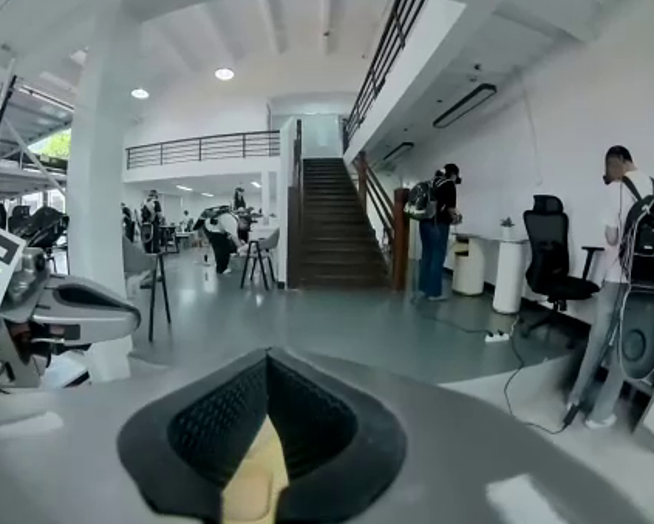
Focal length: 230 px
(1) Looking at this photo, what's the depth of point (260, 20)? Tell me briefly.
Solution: In this image, the depth of point (260, 20) is roughly 3.81 metres.
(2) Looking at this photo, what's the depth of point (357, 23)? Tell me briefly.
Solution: In this image, the depth of point (357, 23) is roughly 4.17 metres.
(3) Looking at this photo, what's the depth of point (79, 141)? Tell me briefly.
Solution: In this image, the depth of point (79, 141) is roughly 0.69 metres.
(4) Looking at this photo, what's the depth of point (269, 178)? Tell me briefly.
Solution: In this image, the depth of point (269, 178) is roughly 5.97 metres.
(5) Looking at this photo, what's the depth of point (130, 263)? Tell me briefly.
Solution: In this image, the depth of point (130, 263) is roughly 1.18 metres.
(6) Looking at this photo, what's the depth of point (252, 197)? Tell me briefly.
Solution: In this image, the depth of point (252, 197) is roughly 6.21 metres.
